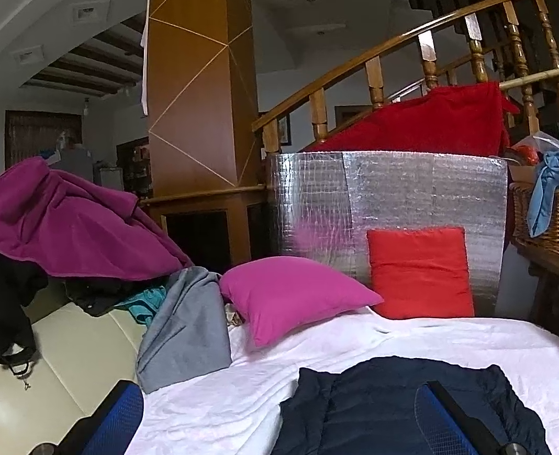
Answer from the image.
I'd like the distance from the camera to the magenta pillow at pixel x=287, y=295. -> 82.3 cm
I'd like the distance from the camera to the surface at x=320, y=136. -> 133.3 cm
I'd like the distance from the camera to the surface at x=370, y=366. -> 56.9 cm
I'd like the distance from the camera to the magenta jacket at pixel x=67, y=224. -> 65.2 cm
I'd like the distance from the camera to the pink blanket at pixel x=182, y=450. -> 46.7 cm
I'd like the distance from the camera to the dark navy garment at pixel x=381, y=433. -> 42.4 cm
Estimate how far the pink blanket at pixel x=182, y=450 lies from the grey garment at pixel x=186, y=334 in the physical scene. -> 36.4 cm
What's the depth to the red cushion at pixel x=421, y=271? -> 109.7 cm
